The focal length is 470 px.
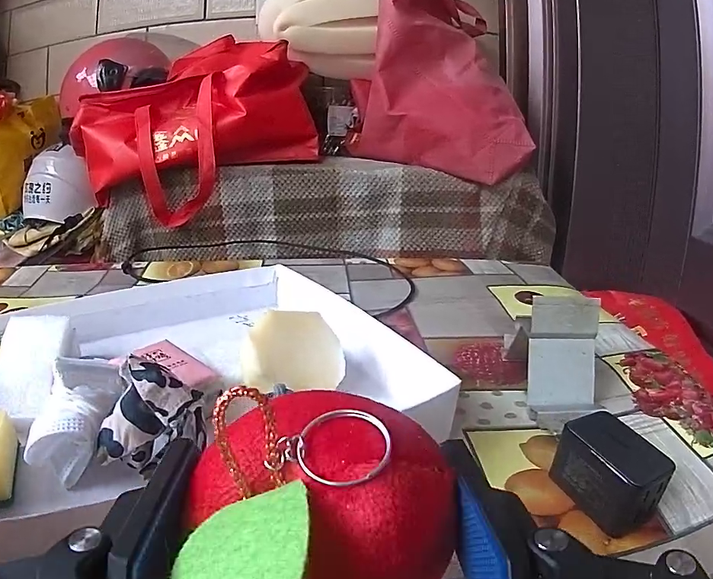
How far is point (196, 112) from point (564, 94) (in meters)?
0.607

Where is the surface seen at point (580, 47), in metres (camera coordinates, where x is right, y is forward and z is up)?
(0.370, 0.632, 0.398)

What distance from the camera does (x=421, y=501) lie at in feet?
0.292

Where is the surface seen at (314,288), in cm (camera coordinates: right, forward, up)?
(-3.6, 40.2, 0.1)

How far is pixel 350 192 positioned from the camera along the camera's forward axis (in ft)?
2.328

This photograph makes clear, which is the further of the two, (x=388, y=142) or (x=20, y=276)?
(x=388, y=142)

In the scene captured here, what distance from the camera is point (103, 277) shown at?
1.813ft

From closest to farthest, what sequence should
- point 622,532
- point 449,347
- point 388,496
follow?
1. point 388,496
2. point 622,532
3. point 449,347

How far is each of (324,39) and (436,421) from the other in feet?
2.281

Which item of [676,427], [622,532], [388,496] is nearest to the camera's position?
[388,496]

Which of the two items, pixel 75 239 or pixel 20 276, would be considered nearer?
pixel 20 276

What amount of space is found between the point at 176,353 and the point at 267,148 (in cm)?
48.9

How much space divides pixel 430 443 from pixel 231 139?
64.7cm

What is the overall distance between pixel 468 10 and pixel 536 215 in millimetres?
493

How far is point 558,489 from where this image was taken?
0.236 m

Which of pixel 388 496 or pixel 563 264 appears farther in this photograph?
pixel 563 264

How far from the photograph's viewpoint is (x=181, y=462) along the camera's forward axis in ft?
0.322

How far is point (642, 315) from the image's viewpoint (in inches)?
25.82

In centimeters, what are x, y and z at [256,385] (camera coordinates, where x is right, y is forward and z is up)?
(-5.9, 27.2, -5.7)

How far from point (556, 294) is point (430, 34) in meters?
0.438

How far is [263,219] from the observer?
28.34 inches

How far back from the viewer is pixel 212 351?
359mm

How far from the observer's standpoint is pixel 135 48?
0.759 metres
